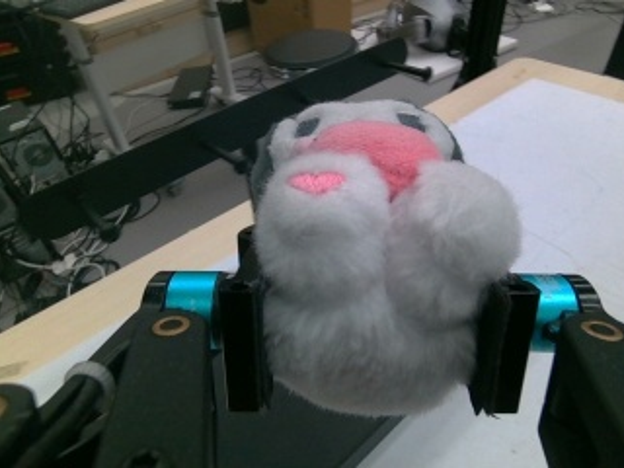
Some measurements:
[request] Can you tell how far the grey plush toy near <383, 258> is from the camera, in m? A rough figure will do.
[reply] 0.07m
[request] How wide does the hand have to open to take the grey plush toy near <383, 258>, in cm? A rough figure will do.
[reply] 4cm
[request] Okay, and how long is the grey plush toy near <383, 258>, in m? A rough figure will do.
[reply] 0.07m
